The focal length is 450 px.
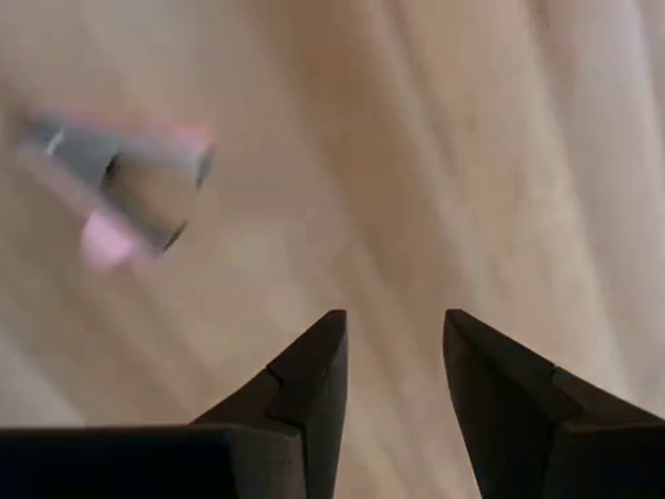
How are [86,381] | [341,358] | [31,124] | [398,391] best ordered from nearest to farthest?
[341,358], [31,124], [86,381], [398,391]

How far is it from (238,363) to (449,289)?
9.3 centimetres

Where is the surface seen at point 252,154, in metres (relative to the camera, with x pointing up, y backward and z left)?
(0.034, -0.161, 0.028)

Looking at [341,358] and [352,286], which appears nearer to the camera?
[341,358]

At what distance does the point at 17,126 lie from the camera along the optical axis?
0.488 ft

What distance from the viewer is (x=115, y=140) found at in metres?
0.145

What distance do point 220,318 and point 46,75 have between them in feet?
0.326

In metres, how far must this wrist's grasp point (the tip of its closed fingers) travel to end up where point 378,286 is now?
0.076

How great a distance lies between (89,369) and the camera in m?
0.178

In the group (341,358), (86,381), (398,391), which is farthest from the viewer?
(398,391)

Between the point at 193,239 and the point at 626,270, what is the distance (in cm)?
19.0

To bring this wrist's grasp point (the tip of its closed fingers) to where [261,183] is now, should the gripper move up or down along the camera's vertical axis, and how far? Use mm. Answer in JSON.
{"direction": "up", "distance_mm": 42}

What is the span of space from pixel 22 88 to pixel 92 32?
0.092 ft

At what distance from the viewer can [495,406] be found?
74mm

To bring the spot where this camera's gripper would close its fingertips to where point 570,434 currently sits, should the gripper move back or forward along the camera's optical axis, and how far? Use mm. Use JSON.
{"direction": "back", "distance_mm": 55}

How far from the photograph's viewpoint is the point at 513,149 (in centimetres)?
17.3

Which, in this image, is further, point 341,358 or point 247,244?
point 247,244

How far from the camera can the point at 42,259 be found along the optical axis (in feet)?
0.534

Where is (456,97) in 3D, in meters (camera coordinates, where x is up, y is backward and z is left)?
(0.056, -0.164, -0.046)

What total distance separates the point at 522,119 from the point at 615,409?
0.137 meters

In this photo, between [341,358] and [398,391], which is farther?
[398,391]

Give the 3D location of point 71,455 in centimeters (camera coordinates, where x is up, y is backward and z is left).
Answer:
(-1.7, -3.7, 2.1)

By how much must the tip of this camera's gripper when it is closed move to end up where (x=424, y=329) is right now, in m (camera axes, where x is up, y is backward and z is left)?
(-0.016, -0.085, -0.023)

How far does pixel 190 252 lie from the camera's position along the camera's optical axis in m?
0.169

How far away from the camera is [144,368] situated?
0.594 ft

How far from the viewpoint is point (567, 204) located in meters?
0.184

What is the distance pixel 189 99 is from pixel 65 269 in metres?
0.075
